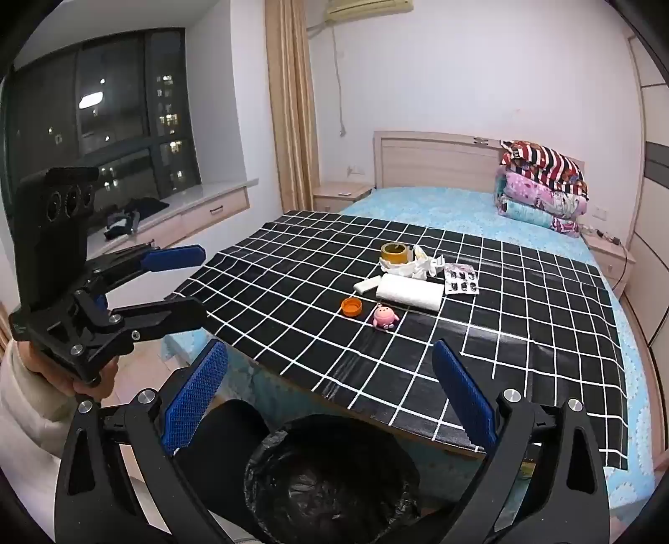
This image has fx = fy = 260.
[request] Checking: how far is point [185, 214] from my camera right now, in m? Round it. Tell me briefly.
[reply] From where the picture was taken, point [185, 214] is about 1.4 m away.
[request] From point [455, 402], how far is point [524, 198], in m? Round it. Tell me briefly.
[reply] Point [524, 198] lies at a distance from point [455, 402] of about 1.7 m.
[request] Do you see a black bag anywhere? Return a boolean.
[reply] true
